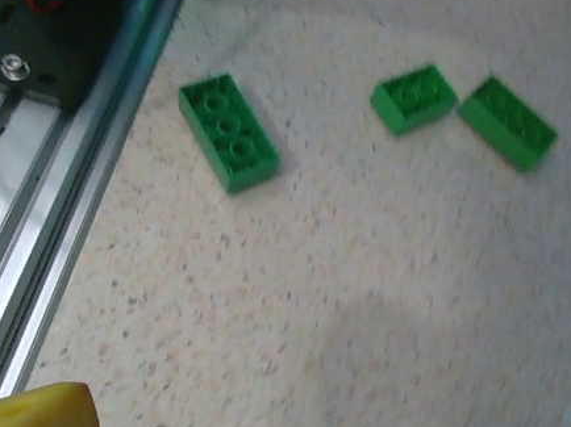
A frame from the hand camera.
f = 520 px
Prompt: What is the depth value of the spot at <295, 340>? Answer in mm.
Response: 269 millimetres, roughly.

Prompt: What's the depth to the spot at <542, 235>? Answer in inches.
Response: Somewhere near 12.8 inches.

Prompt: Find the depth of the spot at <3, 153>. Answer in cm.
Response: Looks like 28.4 centimetres.

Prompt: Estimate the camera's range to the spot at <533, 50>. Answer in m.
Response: 0.397 metres.

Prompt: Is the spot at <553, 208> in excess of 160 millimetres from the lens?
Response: Yes

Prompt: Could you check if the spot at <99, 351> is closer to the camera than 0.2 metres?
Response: No

